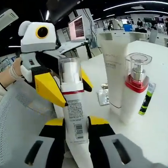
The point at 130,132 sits 15 cm from the camera.
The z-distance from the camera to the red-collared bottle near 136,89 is 10 cm.
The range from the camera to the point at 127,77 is 12 cm.
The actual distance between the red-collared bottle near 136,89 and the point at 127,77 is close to 3 cm.
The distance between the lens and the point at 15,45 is 282 cm.
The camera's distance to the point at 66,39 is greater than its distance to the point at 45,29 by 468 cm.
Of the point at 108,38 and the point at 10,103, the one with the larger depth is the point at 108,38.
